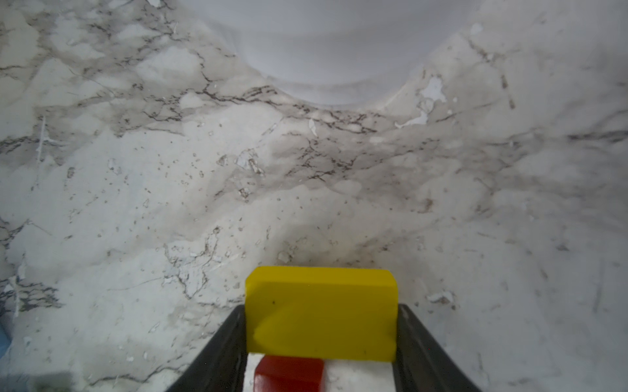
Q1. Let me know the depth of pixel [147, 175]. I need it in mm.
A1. 130mm.

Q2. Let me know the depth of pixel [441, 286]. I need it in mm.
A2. 100mm.

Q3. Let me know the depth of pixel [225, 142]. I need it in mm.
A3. 124mm.

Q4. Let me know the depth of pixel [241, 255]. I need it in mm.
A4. 117mm.

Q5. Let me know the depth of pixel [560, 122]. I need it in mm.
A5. 99mm.

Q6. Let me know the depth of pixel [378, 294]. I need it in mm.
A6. 85mm.

